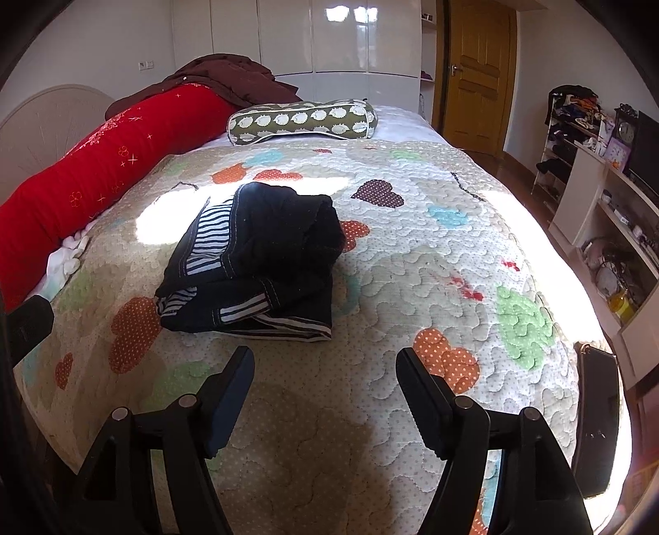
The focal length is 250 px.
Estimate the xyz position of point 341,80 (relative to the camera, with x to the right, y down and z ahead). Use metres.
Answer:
(0.132, -1.587, 1.498)

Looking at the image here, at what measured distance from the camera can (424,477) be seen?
113 mm

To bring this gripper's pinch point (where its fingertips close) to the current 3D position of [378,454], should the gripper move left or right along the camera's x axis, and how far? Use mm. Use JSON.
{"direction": "right", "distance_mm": 32}

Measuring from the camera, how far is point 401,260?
246 millimetres

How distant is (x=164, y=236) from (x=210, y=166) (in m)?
0.281

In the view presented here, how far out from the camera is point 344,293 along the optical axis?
22.2 centimetres

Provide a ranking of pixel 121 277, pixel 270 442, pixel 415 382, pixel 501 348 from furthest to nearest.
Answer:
pixel 121 277 → pixel 501 348 → pixel 270 442 → pixel 415 382

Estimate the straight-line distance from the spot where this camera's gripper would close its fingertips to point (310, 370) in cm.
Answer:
5.3

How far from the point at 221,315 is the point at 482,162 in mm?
2794

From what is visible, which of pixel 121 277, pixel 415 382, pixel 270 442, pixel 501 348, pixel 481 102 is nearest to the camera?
pixel 415 382

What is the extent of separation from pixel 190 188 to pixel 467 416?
1.725 feet

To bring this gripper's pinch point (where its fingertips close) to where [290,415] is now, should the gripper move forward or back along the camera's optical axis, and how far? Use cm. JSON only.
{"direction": "forward", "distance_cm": 2.1}

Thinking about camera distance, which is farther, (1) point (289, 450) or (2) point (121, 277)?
(2) point (121, 277)

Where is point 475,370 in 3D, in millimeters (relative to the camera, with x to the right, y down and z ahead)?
(115, 66, 160)

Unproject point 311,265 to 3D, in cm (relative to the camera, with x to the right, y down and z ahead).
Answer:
(-1.0, -1.4, 19.7)

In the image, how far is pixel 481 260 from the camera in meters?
0.237

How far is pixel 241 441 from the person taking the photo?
13.6 cm

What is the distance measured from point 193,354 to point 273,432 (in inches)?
3.65

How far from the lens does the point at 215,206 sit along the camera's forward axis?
0.730 ft

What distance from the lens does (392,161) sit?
1.449ft

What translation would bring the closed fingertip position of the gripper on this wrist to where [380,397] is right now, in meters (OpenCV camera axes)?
(0.036, 0.040, 0.025)

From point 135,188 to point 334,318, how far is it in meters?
0.630

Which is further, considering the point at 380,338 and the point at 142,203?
the point at 142,203

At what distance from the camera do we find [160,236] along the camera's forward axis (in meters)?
0.305

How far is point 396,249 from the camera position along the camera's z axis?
259 millimetres

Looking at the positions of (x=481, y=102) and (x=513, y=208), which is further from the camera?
(x=481, y=102)

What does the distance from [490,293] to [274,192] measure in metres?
0.228
